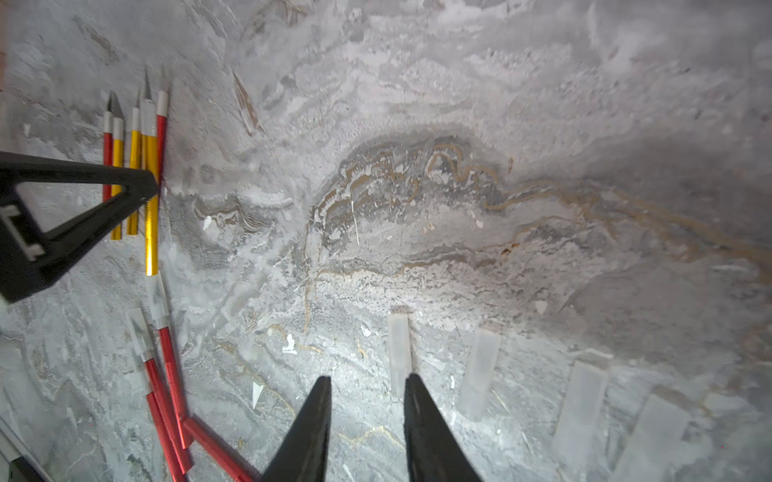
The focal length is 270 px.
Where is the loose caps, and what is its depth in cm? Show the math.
Position in the image: (399, 355)
Endpoints: (397, 313), (402, 398)
Span in the image = √((402 - 397)² + (398 - 313)²) = 85 px
True span ≈ 4.8 cm
Depth = focal length × true span / span in the image = 270 × 4.8 / 85 = 15.2 cm
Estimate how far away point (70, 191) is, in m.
0.323
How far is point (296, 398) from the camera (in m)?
0.191
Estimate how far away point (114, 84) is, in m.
0.287
